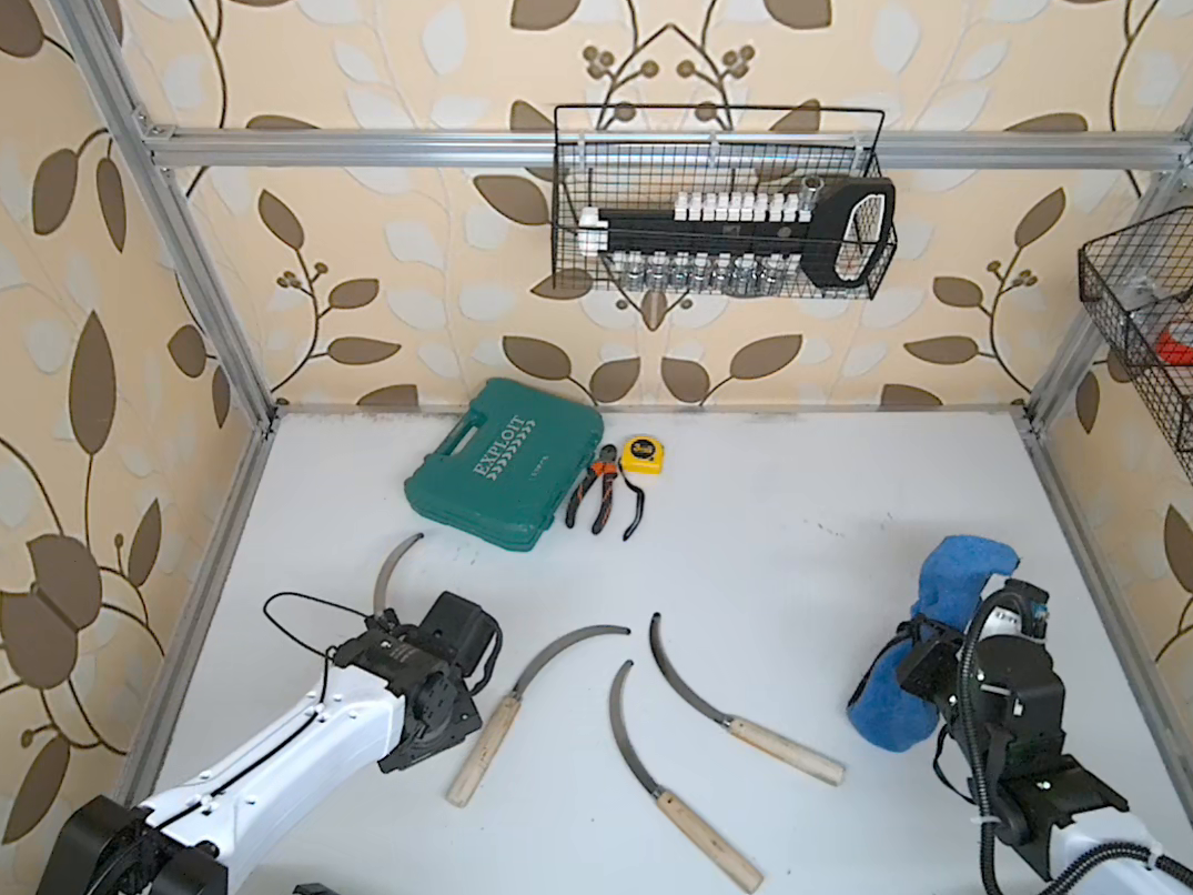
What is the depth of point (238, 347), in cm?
116.3
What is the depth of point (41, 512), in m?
0.800
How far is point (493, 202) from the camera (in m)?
1.010
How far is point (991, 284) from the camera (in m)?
1.096
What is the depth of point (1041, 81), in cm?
88.8
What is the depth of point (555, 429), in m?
1.150
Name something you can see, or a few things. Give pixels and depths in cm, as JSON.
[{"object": "green plastic tool case", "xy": [513, 468], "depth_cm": 109.3}, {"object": "black socket bit holder", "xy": [836, 232], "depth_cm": 85.0}, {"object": "red item in basket", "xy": [1170, 350], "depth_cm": 82.5}, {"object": "black red handled pliers", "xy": [606, 469], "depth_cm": 114.4}, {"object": "yellow black tape measure", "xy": [644, 454], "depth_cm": 115.5}]
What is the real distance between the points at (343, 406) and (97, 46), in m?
0.546
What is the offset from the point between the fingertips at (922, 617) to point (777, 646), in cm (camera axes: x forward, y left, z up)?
10.1, 13.1, -5.0
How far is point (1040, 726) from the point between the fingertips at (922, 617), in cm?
22.8
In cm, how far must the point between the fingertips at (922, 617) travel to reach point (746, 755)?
24.0
